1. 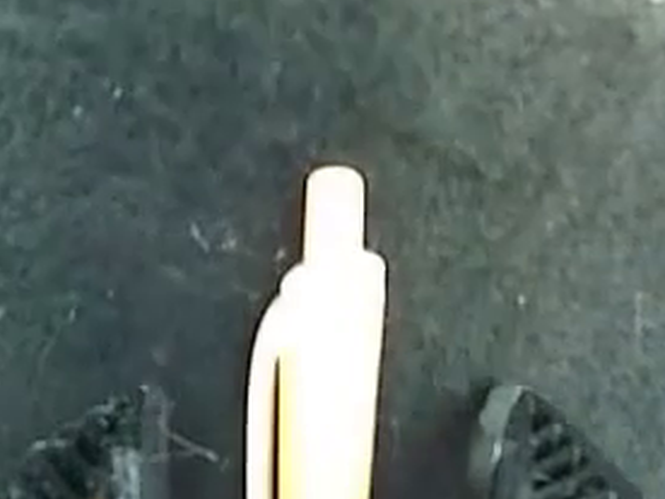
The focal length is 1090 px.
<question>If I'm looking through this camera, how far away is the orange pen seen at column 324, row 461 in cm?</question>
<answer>13.9</answer>
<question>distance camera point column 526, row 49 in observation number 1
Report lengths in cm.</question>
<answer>12.9</answer>
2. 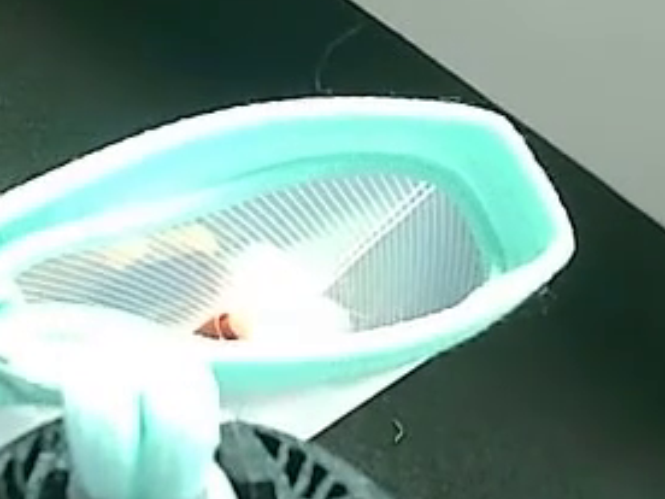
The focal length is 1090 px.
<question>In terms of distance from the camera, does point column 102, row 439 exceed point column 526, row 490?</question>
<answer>nope</answer>
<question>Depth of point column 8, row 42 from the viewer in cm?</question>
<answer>44.5</answer>
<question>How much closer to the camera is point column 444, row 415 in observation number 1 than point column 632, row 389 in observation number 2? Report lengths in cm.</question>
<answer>31.1</answer>
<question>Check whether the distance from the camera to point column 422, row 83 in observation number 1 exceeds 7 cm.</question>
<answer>yep</answer>
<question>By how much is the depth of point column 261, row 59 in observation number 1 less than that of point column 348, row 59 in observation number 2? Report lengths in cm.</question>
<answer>37.0</answer>
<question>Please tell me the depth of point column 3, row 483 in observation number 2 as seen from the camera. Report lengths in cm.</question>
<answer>11.2</answer>
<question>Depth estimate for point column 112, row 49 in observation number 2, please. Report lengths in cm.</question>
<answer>46.1</answer>
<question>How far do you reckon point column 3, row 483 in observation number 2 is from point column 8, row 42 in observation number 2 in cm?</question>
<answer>36.4</answer>
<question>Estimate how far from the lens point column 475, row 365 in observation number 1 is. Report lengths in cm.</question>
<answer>14.7</answer>
